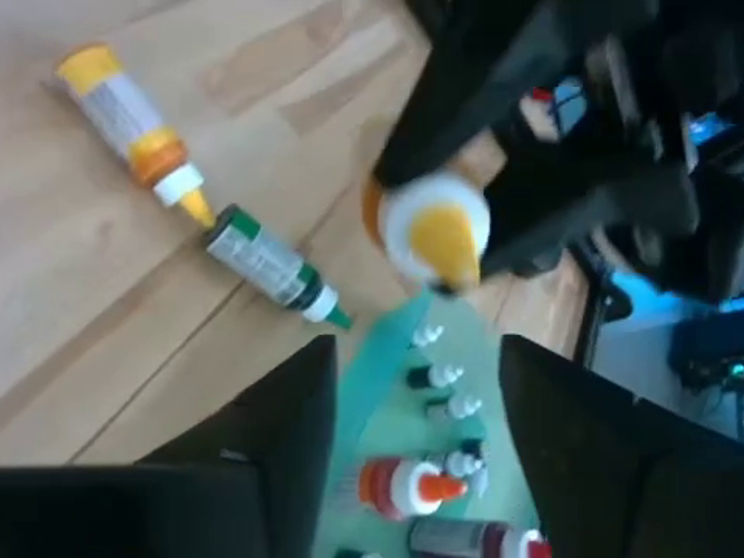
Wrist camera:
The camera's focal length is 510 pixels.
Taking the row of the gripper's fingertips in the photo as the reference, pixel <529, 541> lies below it.
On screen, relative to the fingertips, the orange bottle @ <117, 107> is higher.
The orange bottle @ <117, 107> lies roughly 26.3 cm from the fingertips.
